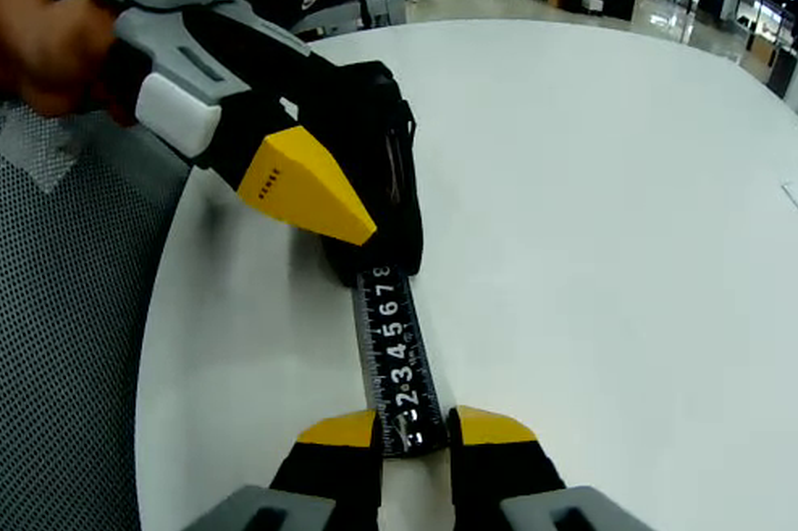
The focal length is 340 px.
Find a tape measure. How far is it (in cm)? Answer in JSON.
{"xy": [398, 375], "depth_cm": 12.1}
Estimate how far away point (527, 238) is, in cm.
17.8
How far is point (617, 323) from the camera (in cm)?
14.4
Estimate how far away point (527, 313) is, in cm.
15.1
